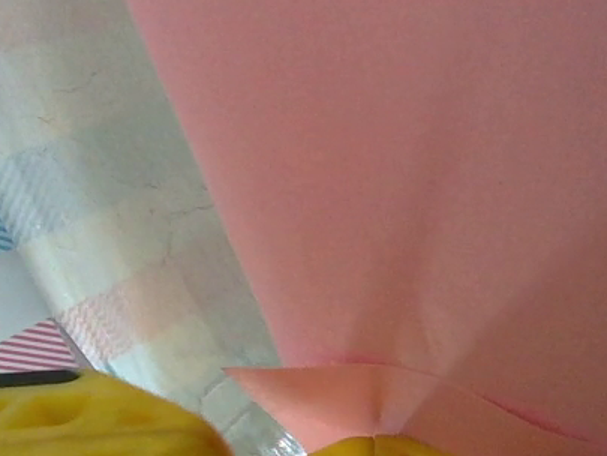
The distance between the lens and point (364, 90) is 6 cm.
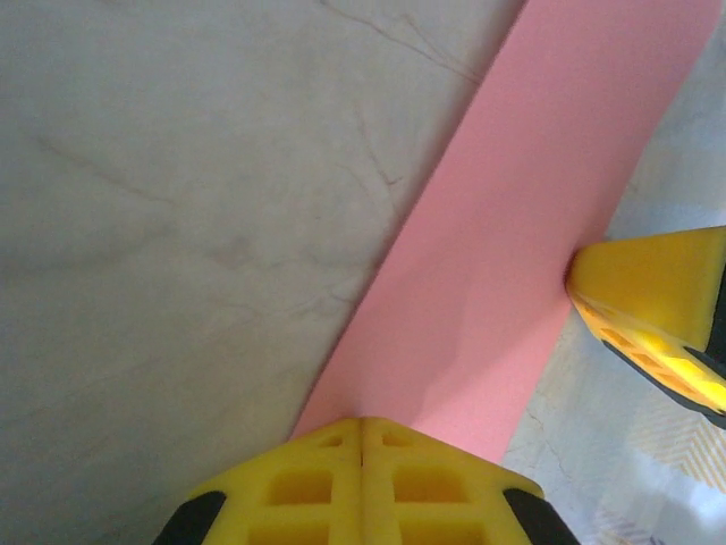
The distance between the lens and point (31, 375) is 5 cm.
